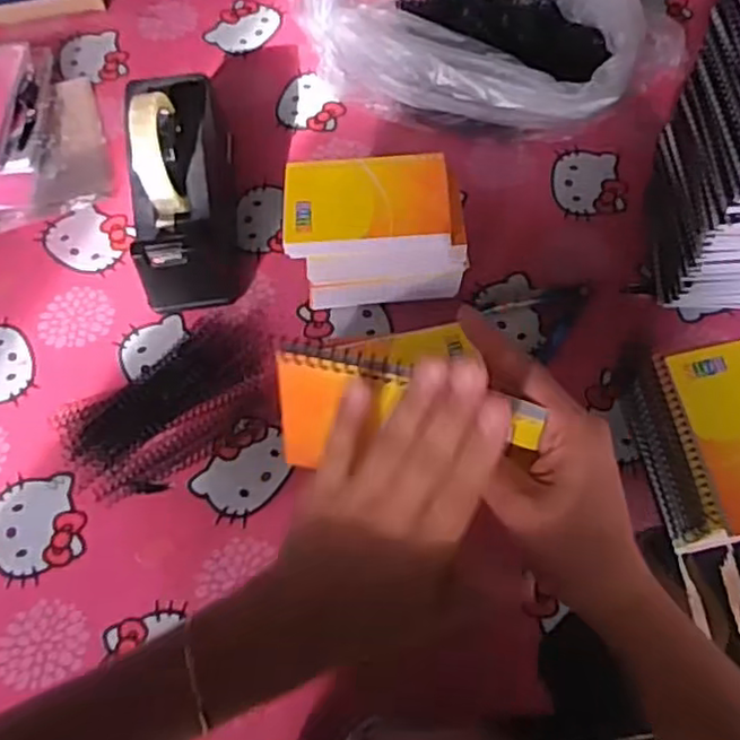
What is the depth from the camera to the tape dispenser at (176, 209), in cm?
64.9
